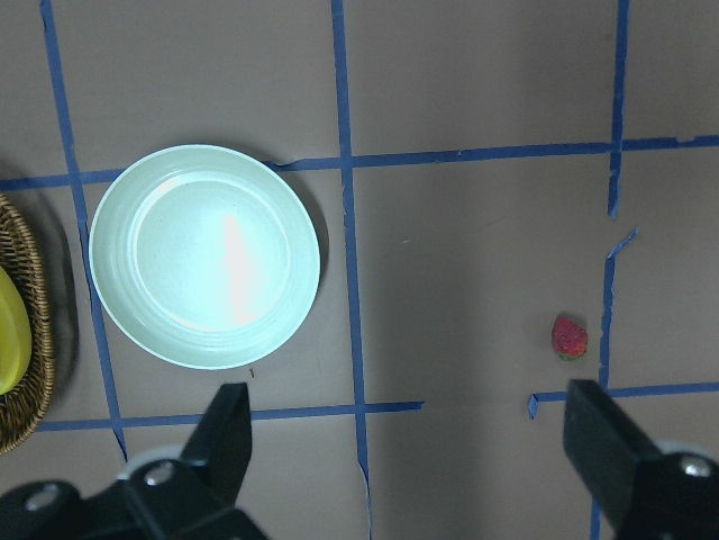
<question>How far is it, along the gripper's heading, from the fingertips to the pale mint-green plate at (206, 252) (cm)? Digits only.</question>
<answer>31.3</answer>
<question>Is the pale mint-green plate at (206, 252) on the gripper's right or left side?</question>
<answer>left</answer>
